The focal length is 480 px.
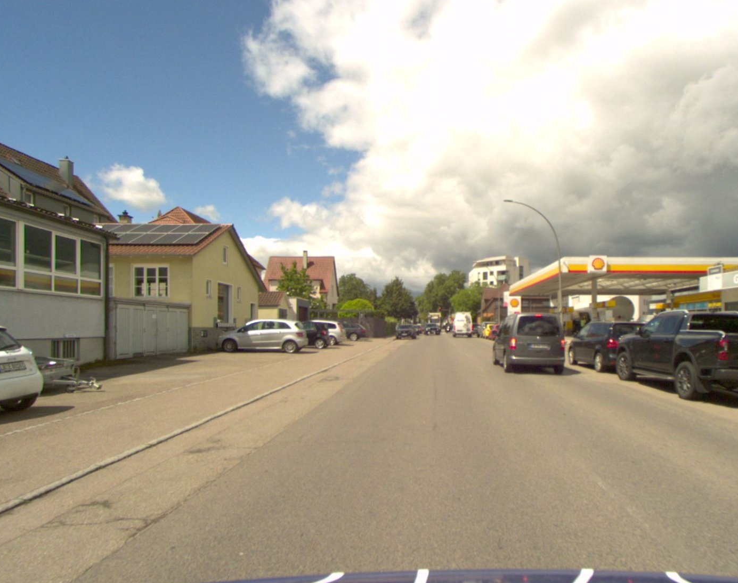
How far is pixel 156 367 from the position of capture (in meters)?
17.2

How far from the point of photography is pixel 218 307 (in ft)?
83.6

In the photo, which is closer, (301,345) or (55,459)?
(55,459)

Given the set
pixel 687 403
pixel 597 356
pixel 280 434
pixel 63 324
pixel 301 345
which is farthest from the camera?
pixel 301 345

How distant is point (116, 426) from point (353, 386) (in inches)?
235

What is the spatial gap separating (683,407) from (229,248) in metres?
23.1

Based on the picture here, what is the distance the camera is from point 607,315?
35236 millimetres

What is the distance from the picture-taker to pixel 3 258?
1659 cm

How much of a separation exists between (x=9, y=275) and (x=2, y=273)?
1.47 ft

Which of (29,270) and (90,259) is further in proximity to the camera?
(90,259)

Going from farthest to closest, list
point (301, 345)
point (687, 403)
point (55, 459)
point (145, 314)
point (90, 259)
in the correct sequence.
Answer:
point (301, 345)
point (145, 314)
point (90, 259)
point (687, 403)
point (55, 459)

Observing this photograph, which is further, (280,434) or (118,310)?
(118,310)

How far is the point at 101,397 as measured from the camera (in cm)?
1113

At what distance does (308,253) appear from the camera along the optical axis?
67833 mm

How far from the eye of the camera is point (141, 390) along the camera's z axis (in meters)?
12.0

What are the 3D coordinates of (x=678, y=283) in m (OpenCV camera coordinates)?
(28.89, -0.75, 42.18)

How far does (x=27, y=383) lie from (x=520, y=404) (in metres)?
8.66

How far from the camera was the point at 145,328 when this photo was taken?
1941 cm

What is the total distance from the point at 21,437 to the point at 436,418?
20.4 feet

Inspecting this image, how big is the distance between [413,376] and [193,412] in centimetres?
714

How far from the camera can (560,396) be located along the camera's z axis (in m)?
10.3

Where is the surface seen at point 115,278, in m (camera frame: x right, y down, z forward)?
(-11.07, -0.43, 23.19)

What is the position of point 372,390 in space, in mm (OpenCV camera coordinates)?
(151, 2490, 11911)
